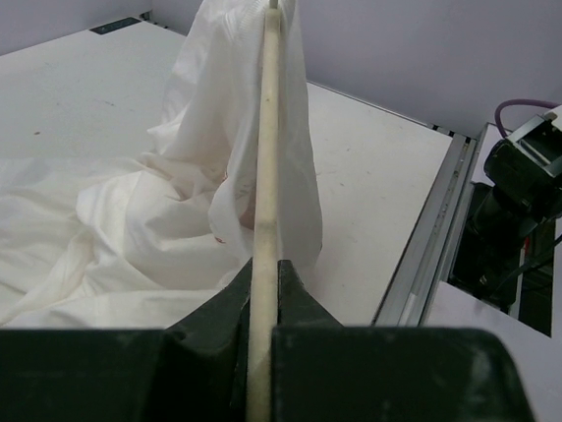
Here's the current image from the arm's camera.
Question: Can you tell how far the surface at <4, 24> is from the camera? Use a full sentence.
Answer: The range from the camera to the surface at <4, 24> is 62.9 cm.

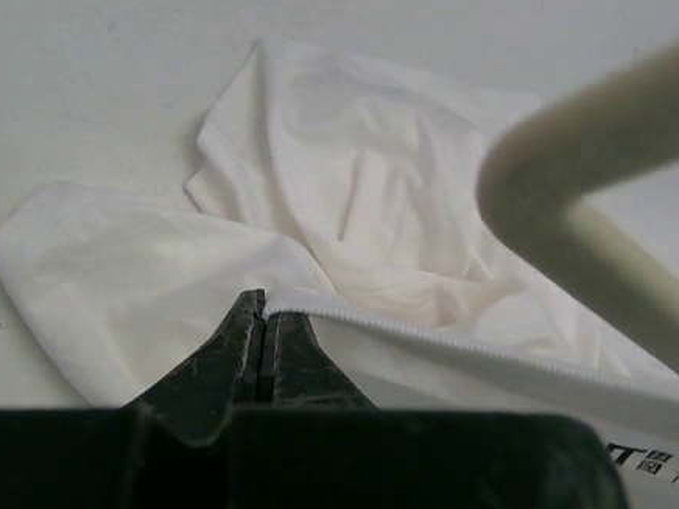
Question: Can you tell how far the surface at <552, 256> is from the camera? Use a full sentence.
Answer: The range from the camera to the surface at <552, 256> is 7.8 cm.

